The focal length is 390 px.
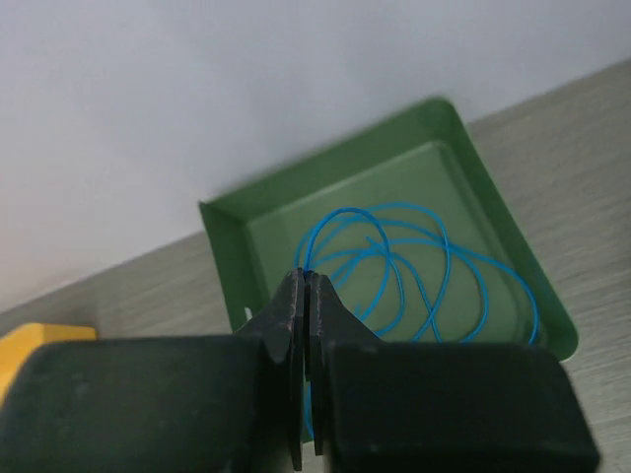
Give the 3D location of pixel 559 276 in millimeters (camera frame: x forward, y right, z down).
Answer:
(263, 167, 28)

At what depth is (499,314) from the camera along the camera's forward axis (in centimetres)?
26.7

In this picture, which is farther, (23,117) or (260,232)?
(260,232)

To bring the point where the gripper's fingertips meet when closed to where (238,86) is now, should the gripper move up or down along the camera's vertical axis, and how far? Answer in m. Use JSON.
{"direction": "up", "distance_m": 0.101}

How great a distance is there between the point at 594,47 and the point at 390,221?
7.21 inches

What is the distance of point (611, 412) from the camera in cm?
23.5

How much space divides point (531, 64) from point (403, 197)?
0.126m

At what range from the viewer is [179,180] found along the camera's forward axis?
0.283 metres

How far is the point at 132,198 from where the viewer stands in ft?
0.941

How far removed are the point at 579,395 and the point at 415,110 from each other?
21.4 centimetres

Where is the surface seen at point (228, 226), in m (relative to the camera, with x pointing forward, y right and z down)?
(0.317, -0.073, -0.008)

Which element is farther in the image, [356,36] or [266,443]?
[356,36]

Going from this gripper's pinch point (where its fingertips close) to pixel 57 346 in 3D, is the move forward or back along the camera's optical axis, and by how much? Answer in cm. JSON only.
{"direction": "back", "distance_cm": 11.6}

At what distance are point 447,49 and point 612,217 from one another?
6.42 inches

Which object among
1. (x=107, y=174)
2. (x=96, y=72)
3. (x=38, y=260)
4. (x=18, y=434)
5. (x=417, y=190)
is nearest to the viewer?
(x=18, y=434)

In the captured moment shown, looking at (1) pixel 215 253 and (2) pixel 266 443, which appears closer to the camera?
(2) pixel 266 443

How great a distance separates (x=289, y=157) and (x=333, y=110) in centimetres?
5.4

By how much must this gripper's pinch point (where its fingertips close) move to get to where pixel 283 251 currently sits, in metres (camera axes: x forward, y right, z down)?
(0.180, -0.026, -0.005)

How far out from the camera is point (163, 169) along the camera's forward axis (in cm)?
26.5

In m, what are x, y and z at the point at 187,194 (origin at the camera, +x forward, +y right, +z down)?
(0.303, -0.102, -0.033)

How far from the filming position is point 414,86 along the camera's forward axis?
253 millimetres

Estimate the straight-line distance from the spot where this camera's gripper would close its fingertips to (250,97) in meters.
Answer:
0.129

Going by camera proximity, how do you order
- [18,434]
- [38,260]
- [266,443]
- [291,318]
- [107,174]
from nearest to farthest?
[18,434]
[266,443]
[291,318]
[107,174]
[38,260]

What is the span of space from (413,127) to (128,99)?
19.0 cm

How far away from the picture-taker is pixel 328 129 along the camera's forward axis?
0.273m

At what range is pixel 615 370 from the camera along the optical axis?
240mm

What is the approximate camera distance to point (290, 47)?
199mm
